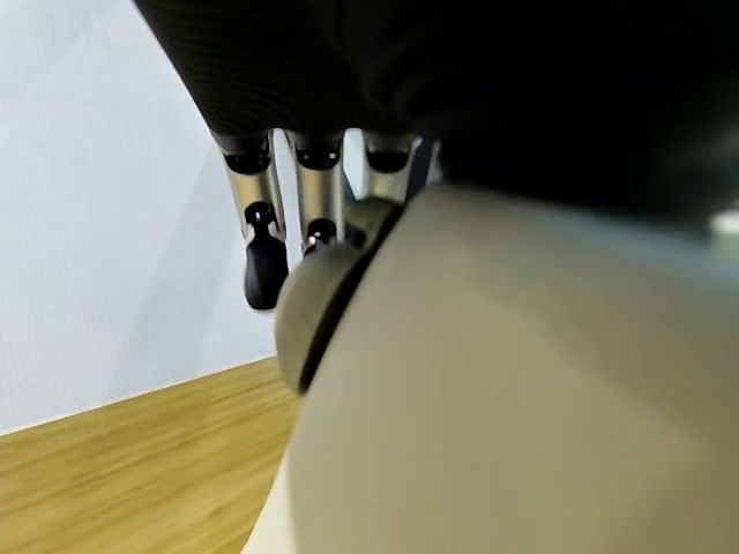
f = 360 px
Camera distance of the point at (398, 107) (m)?
Answer:
0.048
Quick one: depth of the point at (335, 402) (m)?
Answer:
0.063
So how far is the point at (335, 402) from the point at (398, 107) (m)?
Answer:
0.047
From the camera, how far is the point at (547, 293) (m)?
Answer:
0.050
How far from the camera would you say the point at (293, 386) is (m)?
Answer:
0.071
